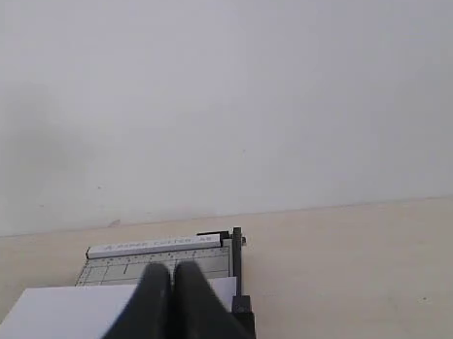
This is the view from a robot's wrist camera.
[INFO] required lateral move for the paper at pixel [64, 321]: left
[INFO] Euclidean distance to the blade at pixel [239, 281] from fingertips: 374 mm
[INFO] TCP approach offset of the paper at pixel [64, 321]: 292 mm
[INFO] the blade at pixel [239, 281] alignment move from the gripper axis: right by 69 mm, down by 202 mm
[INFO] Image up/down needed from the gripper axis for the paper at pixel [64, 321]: down
